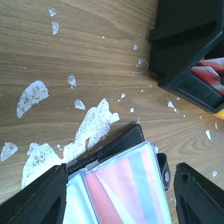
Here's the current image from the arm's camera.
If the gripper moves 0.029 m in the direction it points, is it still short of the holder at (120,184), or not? Yes
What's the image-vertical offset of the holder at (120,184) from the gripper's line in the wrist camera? Down 0.049 m
